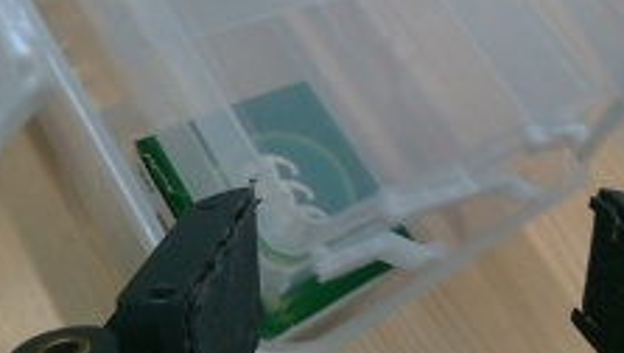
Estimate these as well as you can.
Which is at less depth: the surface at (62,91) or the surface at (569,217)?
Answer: The surface at (62,91).
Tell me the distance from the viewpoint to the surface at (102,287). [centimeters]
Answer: 27.2 cm.
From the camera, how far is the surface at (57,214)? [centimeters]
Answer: 28.2 cm.
